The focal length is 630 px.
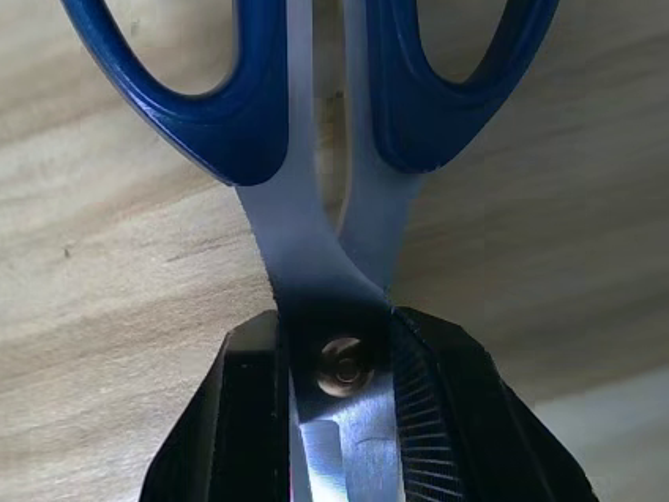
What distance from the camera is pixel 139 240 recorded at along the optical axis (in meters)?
0.135

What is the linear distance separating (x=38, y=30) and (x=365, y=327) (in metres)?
0.104

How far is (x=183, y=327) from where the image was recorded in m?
0.134

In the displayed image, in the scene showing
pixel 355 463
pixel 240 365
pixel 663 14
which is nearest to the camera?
pixel 240 365

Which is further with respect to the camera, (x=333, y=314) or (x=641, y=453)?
(x=641, y=453)

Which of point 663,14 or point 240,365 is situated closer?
point 240,365

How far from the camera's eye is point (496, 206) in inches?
4.98

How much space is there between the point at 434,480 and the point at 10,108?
4.85 inches

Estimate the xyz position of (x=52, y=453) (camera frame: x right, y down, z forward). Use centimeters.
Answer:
(-6.5, 4.7, 13.6)

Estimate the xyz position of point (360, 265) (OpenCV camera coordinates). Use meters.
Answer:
(0.004, 0.002, 0.096)

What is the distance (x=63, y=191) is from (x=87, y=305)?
0.026 m

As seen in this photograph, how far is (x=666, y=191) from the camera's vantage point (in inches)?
4.99

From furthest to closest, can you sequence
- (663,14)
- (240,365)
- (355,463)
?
(663,14) → (355,463) → (240,365)

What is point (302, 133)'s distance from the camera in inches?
3.45

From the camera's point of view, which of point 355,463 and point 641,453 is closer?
point 355,463

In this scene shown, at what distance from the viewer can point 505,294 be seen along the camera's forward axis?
127mm

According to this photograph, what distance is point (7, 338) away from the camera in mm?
137

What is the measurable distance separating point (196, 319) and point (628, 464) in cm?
9.4

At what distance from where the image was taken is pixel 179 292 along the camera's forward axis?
5.28 inches

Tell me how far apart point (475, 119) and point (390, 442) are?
0.052 meters

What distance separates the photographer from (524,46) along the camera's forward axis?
92 mm

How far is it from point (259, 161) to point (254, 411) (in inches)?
1.36

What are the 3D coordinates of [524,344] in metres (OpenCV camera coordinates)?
(0.038, 0.019, 0.128)
